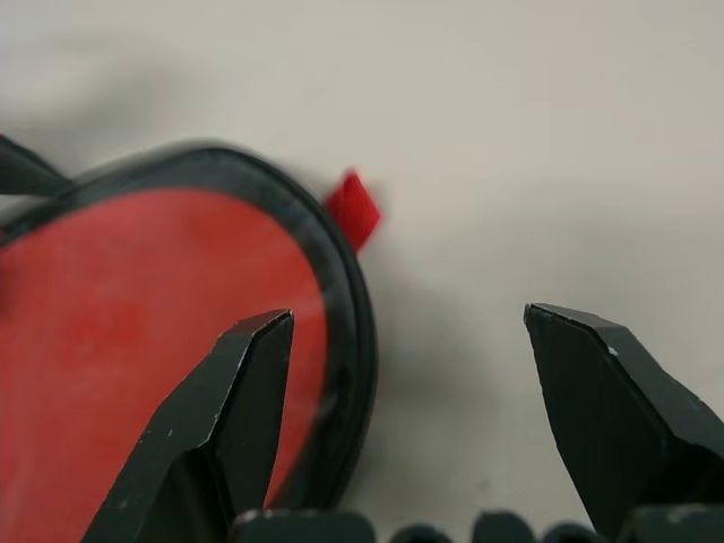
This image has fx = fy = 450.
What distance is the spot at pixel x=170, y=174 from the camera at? 18.7 centimetres
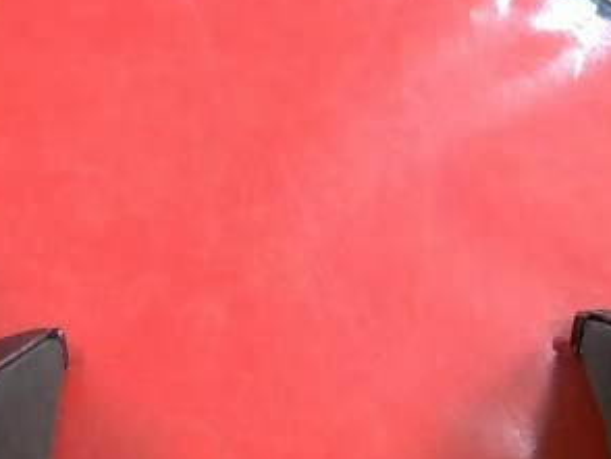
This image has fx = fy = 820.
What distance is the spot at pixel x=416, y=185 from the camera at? 12.2 centimetres
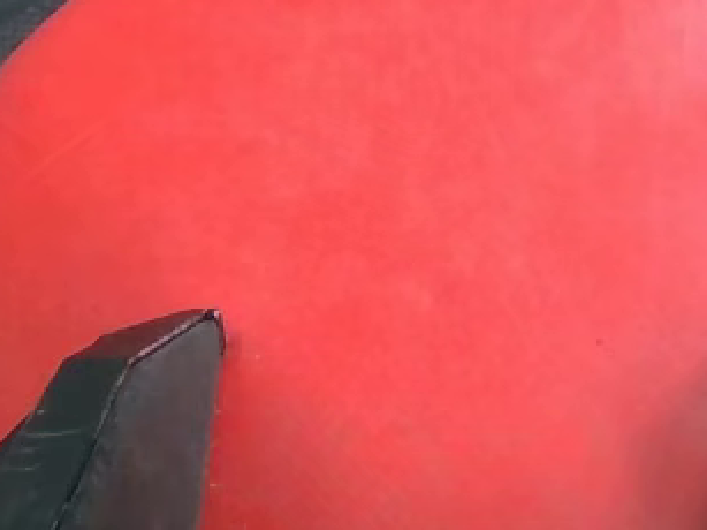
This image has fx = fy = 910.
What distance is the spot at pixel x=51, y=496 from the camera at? 6.6 centimetres
